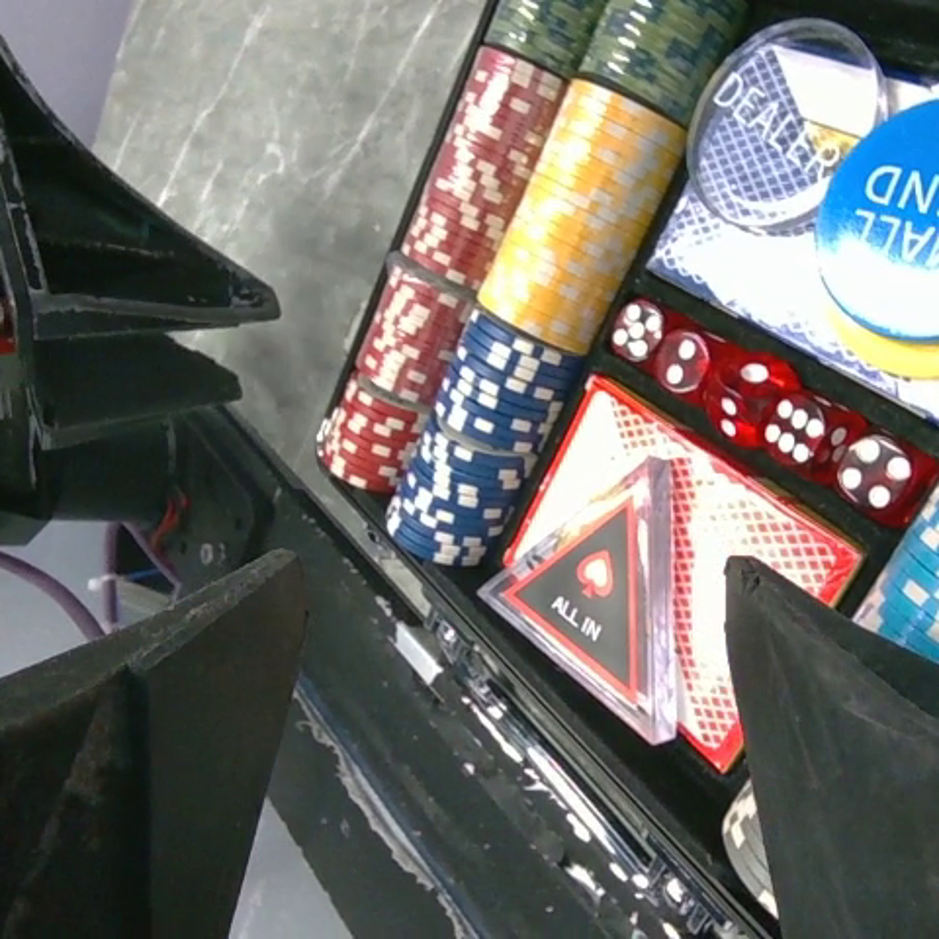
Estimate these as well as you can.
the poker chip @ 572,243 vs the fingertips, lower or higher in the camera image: higher
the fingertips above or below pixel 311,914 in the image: above
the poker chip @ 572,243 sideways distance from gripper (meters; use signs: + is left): -0.013
